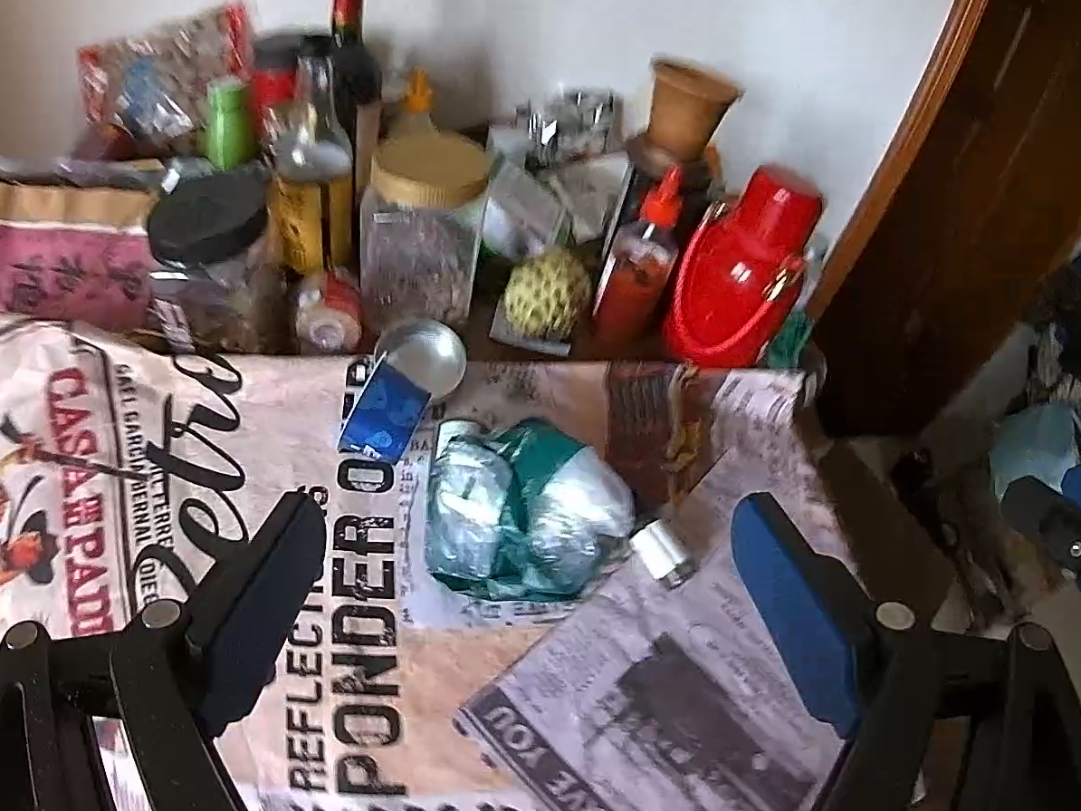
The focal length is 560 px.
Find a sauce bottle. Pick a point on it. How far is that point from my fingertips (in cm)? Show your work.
Where the fingertips would meet: at (527, 494), depth ≈ 13.1 cm
Sauce bottle: at (645, 249), depth ≈ 46.1 cm
Forward = object depth - fingertip depth = 46.1 - 13.1 = 33.0 cm
Right of the fingertips ≈ 9.9 cm
Down from the fingertips ≈ -11.9 cm
Straight-line distance = √(forward² + right² + down²) = √(33.0² + 9.9² + (-11.9)²) = 36.5 cm
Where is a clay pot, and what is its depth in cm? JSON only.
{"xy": [690, 98], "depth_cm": 41.5}
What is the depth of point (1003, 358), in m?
1.176
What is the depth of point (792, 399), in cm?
47.3
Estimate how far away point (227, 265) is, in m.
0.330
